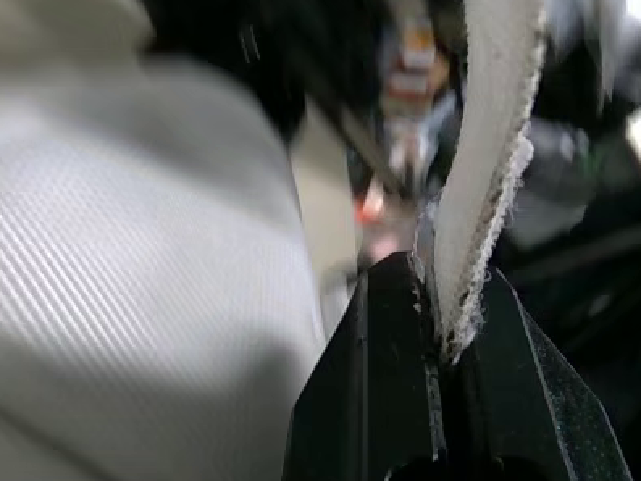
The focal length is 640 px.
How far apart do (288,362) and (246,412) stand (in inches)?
0.60

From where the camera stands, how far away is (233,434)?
80mm

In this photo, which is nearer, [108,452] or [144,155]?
[108,452]

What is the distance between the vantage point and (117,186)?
0.10 metres

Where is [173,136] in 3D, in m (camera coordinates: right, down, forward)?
(-0.027, -0.020, 0.121)

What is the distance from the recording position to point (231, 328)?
9.4 centimetres

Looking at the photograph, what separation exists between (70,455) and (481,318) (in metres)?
0.05

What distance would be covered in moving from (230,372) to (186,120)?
0.06 m

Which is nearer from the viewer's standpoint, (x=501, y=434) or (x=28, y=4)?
(x=501, y=434)

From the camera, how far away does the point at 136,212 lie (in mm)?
97

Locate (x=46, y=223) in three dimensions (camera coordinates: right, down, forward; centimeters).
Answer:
(-3.5, -0.2, 8.3)

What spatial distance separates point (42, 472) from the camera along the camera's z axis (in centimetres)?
7.5

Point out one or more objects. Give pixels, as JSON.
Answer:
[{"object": "white fabric strap", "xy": [496, 105]}]

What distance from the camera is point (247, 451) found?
0.264ft

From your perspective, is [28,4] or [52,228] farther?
[28,4]

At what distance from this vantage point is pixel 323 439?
61 millimetres

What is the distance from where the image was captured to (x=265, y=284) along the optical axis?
106mm
